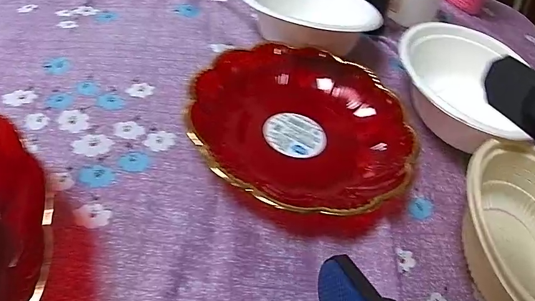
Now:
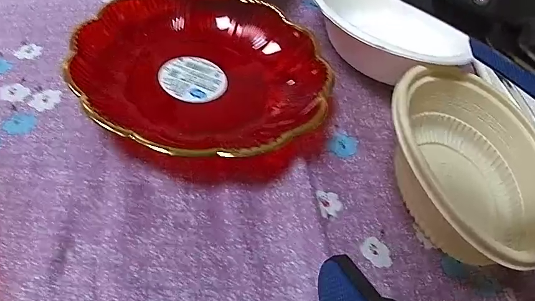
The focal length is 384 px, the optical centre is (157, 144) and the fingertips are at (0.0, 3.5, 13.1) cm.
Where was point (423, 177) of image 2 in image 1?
[485, 240]
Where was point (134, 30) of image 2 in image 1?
[244, 82]
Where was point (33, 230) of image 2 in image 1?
[148, 264]
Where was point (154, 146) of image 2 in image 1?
[262, 197]
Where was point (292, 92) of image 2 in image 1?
[382, 156]
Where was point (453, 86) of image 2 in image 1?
[520, 159]
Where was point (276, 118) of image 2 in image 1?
[368, 181]
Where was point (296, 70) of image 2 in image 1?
[386, 135]
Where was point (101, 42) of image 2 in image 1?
[216, 91]
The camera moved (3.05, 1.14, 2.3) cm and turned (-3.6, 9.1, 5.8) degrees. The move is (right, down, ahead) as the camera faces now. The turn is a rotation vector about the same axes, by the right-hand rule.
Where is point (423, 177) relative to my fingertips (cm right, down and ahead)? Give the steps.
Same point in image 1: (485, 240)
Lens distortion: too large to triangulate
Estimated depth ≈ 14.8 cm
Right of the camera ≈ 12.5 cm
Down from the camera ≈ 1.5 cm
Offset = (right, down, depth) − fingertips = (12.5, 1.5, 14.8) − (0.0, 3.5, 13.1) = (12.5, -2.0, 1.7) cm
Would the fingertips close on that exact spot? no
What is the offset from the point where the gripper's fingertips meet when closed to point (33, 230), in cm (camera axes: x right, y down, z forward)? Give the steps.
Same point in image 1: (148, 264)
Lens distortion: too large to triangulate
Estimated depth ≈ 17.7 cm
Right of the camera ≈ -6.1 cm
Down from the camera ≈ 4.2 cm
Offset = (right, down, depth) − fingertips = (-6.1, 4.2, 17.7) − (0.0, 3.5, 13.1) = (-6.1, 0.7, 4.6) cm
Would the fingertips close on that exact spot? no
